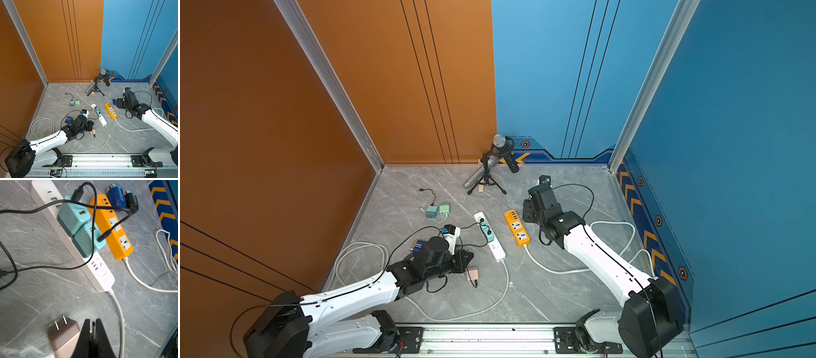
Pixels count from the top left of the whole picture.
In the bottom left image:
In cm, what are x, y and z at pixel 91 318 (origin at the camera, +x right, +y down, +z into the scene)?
(0.6, 9.0, 19.5)

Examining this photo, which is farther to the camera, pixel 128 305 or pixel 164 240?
pixel 164 240

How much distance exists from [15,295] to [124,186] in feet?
1.615

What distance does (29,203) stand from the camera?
0.180 m

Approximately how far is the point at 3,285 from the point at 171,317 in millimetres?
500

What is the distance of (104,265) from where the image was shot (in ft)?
0.683

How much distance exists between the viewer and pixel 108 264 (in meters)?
0.249

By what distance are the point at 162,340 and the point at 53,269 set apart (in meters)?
0.375

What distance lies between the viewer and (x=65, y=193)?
8.94 inches

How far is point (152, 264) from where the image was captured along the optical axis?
14.61 inches

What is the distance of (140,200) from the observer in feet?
1.470

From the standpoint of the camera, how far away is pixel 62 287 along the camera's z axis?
17.8 cm

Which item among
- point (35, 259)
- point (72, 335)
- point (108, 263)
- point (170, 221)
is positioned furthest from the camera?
point (170, 221)

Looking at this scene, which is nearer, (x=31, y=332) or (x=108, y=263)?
(x=31, y=332)

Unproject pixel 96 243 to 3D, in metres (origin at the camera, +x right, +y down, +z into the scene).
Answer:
(0.011, -0.035, 0.146)

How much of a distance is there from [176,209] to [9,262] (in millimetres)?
771

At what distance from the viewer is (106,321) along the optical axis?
0.211 meters
